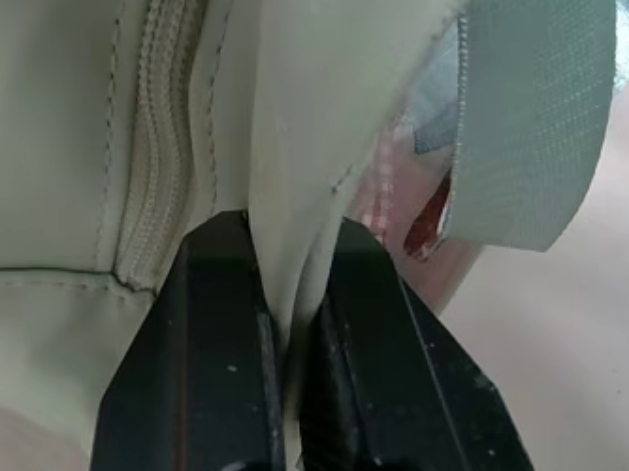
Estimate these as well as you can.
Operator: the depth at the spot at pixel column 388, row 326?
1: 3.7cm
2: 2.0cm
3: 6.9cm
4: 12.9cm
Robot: 3
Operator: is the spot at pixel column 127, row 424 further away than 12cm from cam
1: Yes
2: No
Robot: 2
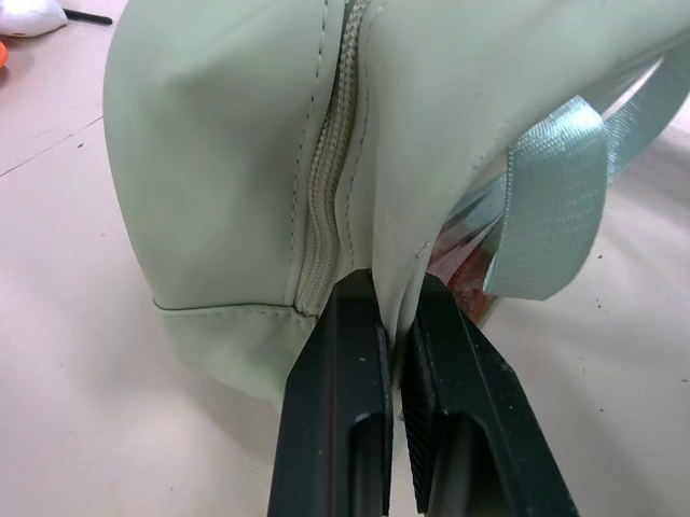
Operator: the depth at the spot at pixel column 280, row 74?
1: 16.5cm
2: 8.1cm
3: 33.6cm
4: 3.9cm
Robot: 2
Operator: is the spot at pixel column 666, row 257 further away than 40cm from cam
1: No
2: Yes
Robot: 1
